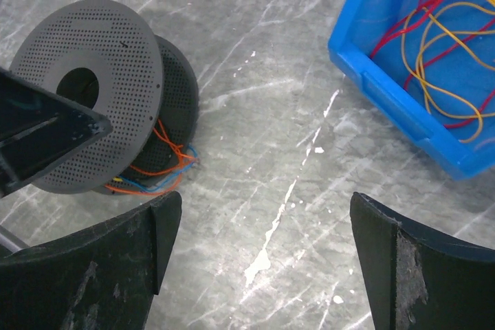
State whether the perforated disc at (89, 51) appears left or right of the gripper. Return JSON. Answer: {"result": "left"}
